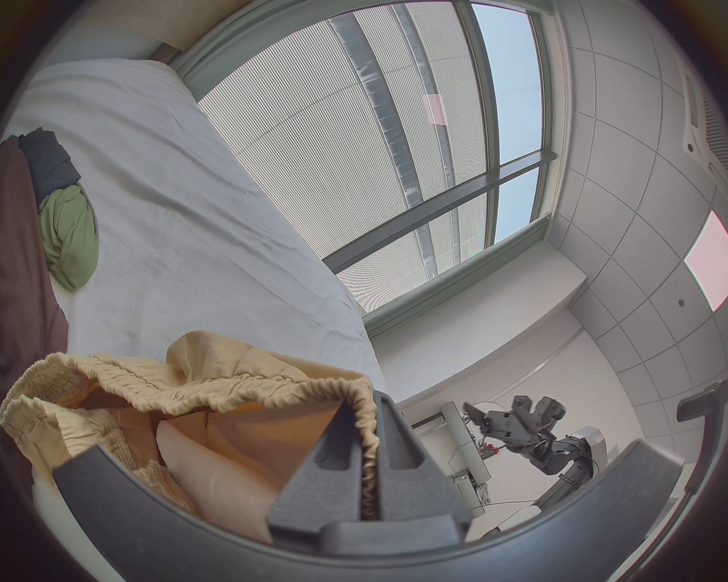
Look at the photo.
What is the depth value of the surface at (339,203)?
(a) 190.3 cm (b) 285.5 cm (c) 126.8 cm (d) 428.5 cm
c
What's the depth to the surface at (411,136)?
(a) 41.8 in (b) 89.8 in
a
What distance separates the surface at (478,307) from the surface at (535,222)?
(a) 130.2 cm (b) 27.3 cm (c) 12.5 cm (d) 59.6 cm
a
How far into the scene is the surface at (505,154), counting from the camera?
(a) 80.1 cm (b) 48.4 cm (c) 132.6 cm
c
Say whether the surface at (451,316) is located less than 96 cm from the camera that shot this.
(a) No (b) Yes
a
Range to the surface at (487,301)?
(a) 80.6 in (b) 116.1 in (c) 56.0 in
a
